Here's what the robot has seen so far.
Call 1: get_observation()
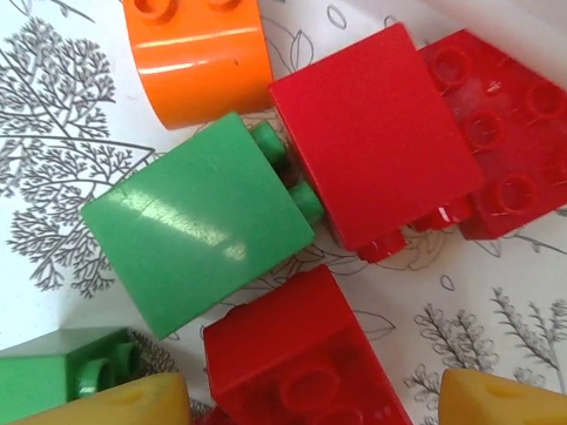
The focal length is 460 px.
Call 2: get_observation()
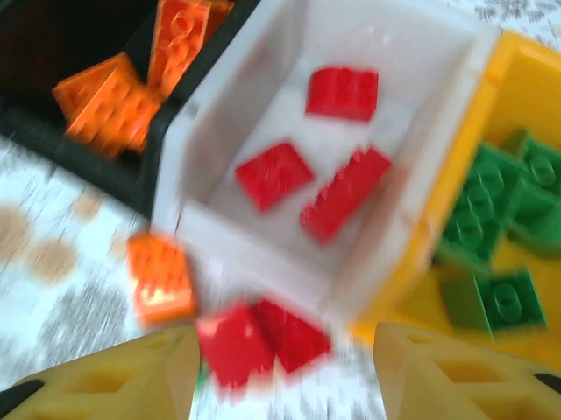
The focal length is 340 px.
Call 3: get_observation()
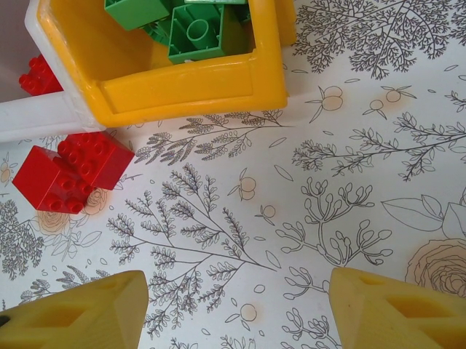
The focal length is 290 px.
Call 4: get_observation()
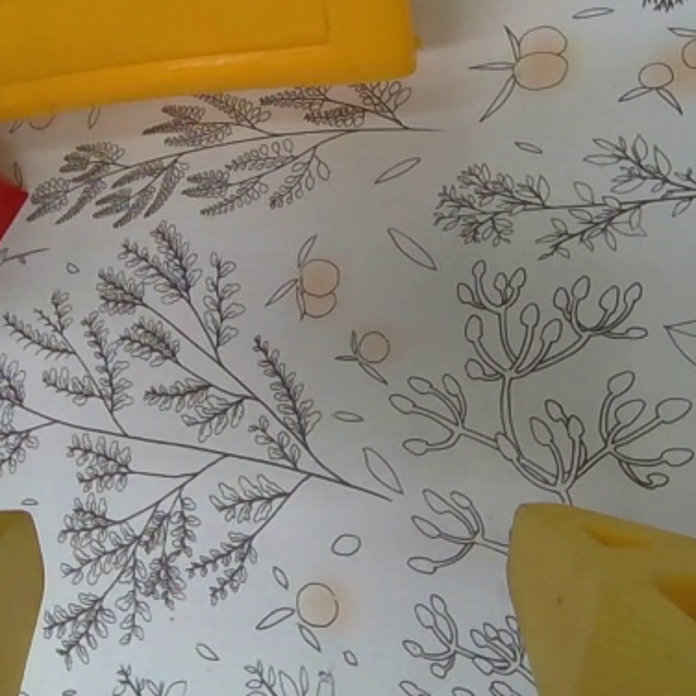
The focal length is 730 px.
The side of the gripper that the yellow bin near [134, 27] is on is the left.
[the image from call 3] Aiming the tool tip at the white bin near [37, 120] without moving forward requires 13.8 centimetres left and 2.3 centimetres up.
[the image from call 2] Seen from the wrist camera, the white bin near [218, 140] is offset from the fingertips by 3.7 centimetres left.
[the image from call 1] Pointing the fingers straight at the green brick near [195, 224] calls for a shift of 2.4 centimetres left and 3.1 centimetres up.
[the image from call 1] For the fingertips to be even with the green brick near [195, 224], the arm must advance 1.4 centimetres.
